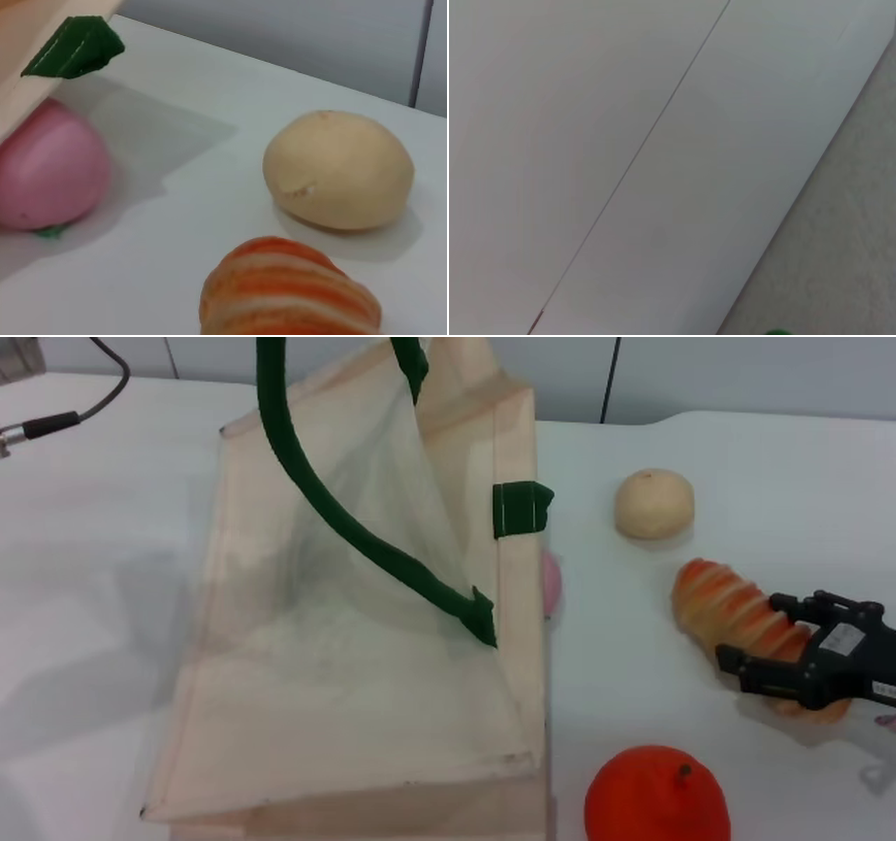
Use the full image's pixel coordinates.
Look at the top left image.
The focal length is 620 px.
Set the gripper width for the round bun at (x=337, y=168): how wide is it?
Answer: My estimate is 6.2 cm.
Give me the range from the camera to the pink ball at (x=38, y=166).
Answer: About 26.7 cm.
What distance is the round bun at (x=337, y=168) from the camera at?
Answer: 26.2 cm or so.
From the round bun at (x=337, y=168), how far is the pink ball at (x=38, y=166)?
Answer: The distance is about 12.6 cm.
